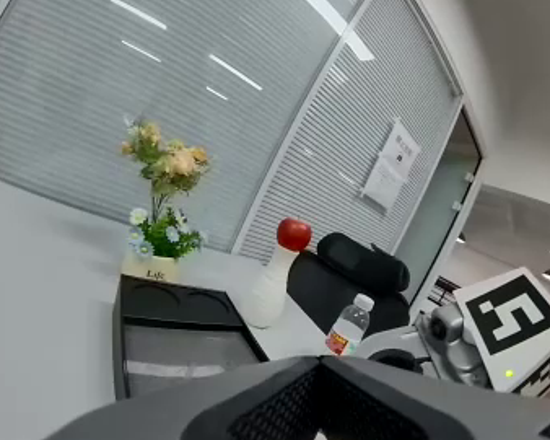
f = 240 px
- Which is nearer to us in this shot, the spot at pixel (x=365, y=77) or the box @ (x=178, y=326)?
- The box @ (x=178, y=326)
